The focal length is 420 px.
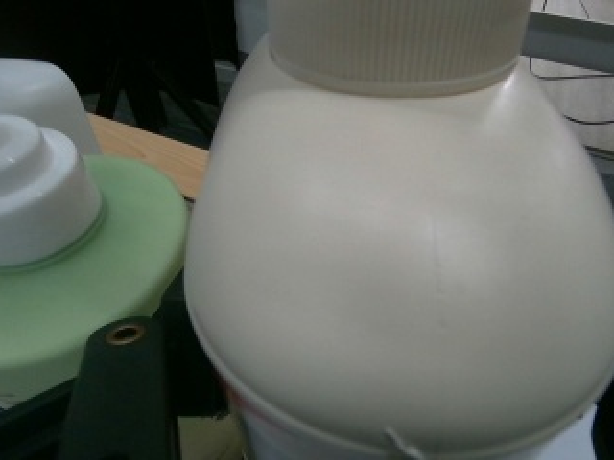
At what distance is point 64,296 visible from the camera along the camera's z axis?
106 millimetres

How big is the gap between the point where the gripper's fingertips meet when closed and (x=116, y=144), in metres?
0.453

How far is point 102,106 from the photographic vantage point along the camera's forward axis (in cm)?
137.2

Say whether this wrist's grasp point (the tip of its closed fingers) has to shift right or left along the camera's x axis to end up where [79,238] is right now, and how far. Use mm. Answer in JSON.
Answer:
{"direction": "left", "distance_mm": 74}

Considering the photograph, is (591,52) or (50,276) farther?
(591,52)

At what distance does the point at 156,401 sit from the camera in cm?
6.5

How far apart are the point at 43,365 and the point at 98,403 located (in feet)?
0.161

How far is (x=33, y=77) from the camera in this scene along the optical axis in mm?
171

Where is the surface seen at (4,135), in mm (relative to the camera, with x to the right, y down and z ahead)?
(-71, -22, 101)

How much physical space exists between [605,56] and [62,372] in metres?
1.633

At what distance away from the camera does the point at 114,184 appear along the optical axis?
0.434 feet

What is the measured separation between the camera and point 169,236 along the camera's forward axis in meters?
0.122

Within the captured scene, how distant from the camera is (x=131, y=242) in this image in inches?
4.64

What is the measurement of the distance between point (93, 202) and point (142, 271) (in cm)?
2.4

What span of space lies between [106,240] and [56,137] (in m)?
0.030

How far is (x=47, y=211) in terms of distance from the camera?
10.2cm

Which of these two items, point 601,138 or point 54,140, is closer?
point 54,140

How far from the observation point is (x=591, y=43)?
1249 mm

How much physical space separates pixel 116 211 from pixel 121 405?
74mm

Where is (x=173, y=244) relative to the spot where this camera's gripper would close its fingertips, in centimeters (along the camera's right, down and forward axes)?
(-5.2, -0.2, 0.9)

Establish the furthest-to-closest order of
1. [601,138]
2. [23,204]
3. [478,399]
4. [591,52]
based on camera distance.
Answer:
1. [601,138]
2. [591,52]
3. [23,204]
4. [478,399]

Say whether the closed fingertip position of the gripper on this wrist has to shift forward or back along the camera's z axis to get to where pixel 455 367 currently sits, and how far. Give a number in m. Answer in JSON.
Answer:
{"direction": "back", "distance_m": 0.057}

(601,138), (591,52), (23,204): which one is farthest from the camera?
(601,138)

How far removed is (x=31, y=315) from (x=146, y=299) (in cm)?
2.6

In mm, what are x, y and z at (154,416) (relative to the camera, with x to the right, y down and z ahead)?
(-22, 27, 62)

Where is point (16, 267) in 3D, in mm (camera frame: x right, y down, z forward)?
(-73, 9, 108)

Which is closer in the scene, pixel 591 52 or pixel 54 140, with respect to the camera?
pixel 54 140
